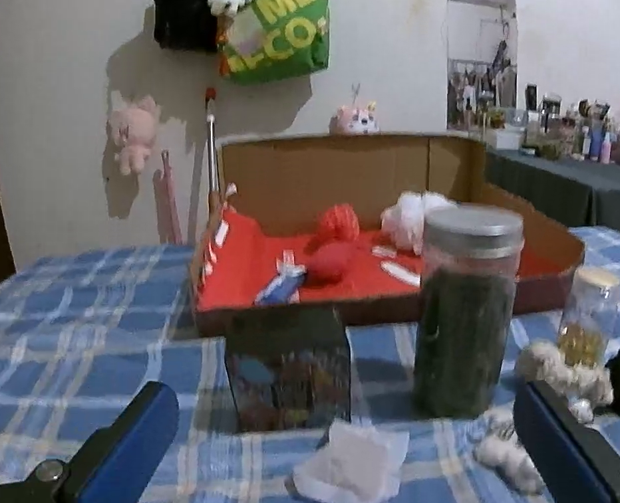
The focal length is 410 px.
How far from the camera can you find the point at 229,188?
0.52 m

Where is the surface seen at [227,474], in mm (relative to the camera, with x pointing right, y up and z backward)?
(-49, -124, -202)

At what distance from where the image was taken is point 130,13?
1.15m

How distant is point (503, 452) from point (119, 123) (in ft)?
4.56

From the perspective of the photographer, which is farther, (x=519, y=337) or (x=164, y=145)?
(x=164, y=145)

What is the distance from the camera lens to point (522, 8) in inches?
47.93

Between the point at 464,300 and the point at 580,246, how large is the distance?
0.692ft

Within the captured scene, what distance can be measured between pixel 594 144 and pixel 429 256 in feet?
4.86

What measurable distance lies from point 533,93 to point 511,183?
514 mm

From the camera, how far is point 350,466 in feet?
0.63

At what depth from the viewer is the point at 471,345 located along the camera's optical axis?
0.21 metres

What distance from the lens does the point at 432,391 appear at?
236 millimetres

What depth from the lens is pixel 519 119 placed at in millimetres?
1311

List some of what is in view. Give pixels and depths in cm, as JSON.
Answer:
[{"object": "dark printed box", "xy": [288, 372], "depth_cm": 21.7}, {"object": "crumpled white cloth", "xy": [351, 465], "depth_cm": 19.3}]

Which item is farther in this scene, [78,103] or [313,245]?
[78,103]

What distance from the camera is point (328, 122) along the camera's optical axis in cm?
134.7

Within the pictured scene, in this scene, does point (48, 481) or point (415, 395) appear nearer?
point (48, 481)

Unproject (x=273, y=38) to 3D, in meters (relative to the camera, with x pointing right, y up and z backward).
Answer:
(-0.115, 0.610, -1.054)
